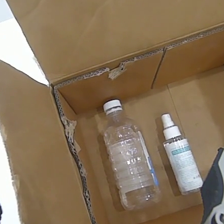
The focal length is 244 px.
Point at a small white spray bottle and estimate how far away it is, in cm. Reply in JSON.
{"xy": [180, 156], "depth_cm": 39.6}
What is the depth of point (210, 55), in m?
0.375
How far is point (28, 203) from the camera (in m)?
0.177
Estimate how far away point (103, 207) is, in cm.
41.5
